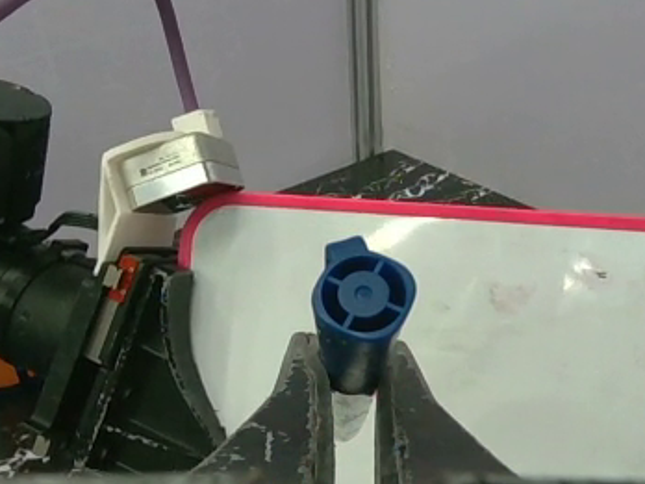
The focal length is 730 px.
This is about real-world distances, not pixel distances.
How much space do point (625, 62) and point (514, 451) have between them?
517 mm

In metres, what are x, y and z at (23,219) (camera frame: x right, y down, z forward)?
(-0.141, -0.010, 0.352)

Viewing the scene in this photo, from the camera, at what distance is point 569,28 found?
72.1 centimetres

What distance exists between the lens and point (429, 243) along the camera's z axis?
308 millimetres

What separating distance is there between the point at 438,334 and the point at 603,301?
6.9 cm

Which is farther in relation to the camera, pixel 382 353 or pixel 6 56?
pixel 6 56

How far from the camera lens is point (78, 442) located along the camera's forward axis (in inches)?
12.71

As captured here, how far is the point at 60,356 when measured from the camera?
31.5 centimetres

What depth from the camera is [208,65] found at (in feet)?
2.77

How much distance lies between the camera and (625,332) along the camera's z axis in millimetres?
284

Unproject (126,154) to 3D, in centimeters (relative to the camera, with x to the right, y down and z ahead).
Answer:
(-8.2, -3.6, 31.2)

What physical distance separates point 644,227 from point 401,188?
0.63 m

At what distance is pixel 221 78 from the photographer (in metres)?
0.86

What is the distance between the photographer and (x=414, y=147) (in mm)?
982

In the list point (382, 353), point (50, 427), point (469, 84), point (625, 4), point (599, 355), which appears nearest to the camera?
point (382, 353)

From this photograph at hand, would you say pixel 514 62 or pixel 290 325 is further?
pixel 514 62

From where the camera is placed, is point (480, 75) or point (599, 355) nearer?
point (599, 355)

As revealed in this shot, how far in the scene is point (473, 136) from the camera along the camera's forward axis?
2.898 ft

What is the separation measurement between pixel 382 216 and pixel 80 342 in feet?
0.46

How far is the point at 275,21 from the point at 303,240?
612 mm

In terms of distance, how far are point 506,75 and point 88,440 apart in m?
0.64

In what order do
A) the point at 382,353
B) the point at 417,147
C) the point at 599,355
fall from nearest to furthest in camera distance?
the point at 382,353
the point at 599,355
the point at 417,147

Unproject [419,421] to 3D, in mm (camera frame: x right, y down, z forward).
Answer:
(14, 25, 99)
